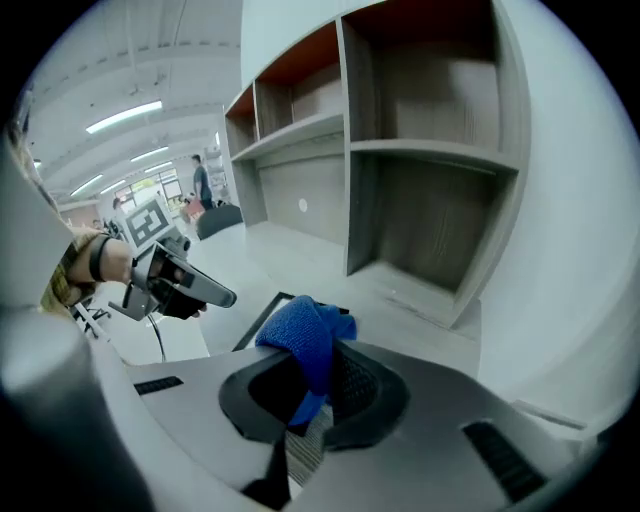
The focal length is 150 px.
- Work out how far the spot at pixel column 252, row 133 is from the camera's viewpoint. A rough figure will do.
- About 22 inches from the camera.
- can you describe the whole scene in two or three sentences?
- it's a wide fisheye view of a bright indoor workspace, with a gripper pinching some fabric above a light desk. empty wood-look shelves stand at the back of the desk, and a hand on the left holds a dark handheld device. further back, someone is standing in the room under long ceiling lights.
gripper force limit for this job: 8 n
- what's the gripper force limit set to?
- it's 8 n
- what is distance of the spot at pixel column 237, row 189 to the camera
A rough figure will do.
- 25 inches.
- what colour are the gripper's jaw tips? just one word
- black
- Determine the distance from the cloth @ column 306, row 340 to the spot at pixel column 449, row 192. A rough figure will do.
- Straight line: 14 inches.
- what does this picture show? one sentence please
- a gripper holds a piece of fabric over a desk with built-in shelves, while a person's hand holds another device off to the left.
